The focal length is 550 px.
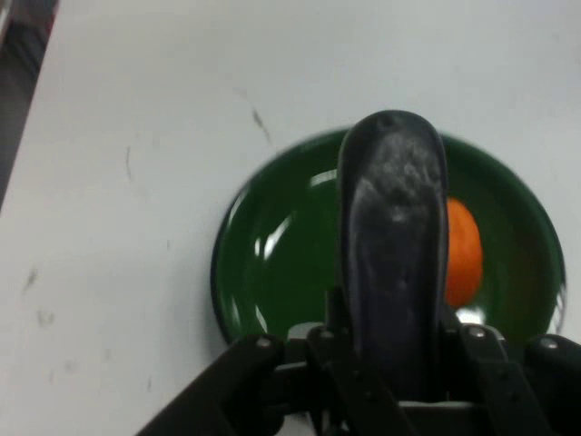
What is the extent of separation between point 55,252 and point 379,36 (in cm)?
34.2

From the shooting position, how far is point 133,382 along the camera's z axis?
36.2cm

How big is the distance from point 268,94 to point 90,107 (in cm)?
16.5

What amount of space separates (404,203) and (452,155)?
254 millimetres

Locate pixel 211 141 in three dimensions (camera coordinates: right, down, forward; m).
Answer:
(-0.067, -0.065, 0.469)

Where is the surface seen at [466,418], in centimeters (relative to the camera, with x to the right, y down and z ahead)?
(3.4, 3.9, 10.8)

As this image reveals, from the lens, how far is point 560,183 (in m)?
0.41

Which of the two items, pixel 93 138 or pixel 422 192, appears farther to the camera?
pixel 93 138

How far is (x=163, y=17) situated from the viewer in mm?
571

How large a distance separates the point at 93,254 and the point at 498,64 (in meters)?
0.37

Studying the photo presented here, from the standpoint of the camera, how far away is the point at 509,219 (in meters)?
0.37

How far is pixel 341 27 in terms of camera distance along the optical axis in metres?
0.53

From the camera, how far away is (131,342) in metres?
0.38

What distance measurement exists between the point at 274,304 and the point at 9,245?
0.22 m

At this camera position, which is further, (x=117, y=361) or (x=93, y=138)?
(x=93, y=138)

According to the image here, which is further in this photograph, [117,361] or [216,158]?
[216,158]

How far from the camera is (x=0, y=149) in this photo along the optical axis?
2.324 ft

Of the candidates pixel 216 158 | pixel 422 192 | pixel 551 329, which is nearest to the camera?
pixel 422 192

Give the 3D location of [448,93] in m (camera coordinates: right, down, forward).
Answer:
(0.133, -0.106, 0.469)

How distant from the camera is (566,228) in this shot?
38.7cm

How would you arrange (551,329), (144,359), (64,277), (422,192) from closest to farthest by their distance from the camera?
(422,192), (551,329), (144,359), (64,277)

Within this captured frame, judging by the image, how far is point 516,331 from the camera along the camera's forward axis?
0.34 meters

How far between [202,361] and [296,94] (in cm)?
24.8
